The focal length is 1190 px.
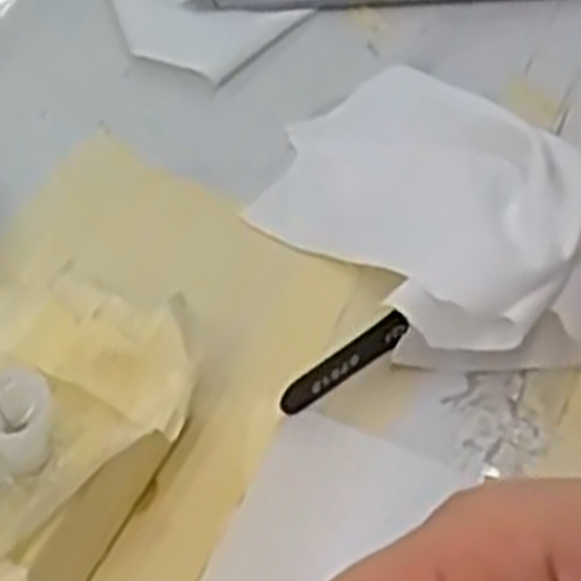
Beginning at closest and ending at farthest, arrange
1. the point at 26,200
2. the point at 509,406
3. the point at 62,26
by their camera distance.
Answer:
1. the point at 509,406
2. the point at 26,200
3. the point at 62,26

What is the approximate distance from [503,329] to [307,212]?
0.061m

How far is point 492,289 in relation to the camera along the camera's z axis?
270mm

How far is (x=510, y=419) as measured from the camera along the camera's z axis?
27.1 centimetres

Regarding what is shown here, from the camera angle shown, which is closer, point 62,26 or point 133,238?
point 133,238

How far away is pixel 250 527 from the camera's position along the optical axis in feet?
0.829

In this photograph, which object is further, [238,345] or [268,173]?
[268,173]

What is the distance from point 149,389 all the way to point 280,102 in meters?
0.123

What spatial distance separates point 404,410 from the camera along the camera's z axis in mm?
272

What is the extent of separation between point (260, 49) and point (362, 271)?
0.088m

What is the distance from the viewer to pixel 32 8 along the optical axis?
34.6 centimetres

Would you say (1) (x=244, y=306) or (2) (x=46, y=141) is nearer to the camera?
(1) (x=244, y=306)

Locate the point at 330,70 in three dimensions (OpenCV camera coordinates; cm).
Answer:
(1.2, -6.3, 34.1)

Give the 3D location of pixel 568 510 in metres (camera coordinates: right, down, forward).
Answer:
(0.041, 0.033, 0.182)

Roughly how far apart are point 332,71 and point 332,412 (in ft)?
0.374

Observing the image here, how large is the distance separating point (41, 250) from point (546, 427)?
12.9 cm

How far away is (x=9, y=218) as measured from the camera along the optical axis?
30.1 centimetres

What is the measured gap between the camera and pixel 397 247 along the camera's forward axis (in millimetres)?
284

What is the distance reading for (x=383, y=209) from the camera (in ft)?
0.960

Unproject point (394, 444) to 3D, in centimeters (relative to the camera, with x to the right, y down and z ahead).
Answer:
(2.3, 3.4, 26.7)

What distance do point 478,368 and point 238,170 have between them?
0.085 meters

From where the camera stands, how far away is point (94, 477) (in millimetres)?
224

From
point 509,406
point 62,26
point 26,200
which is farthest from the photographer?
point 62,26
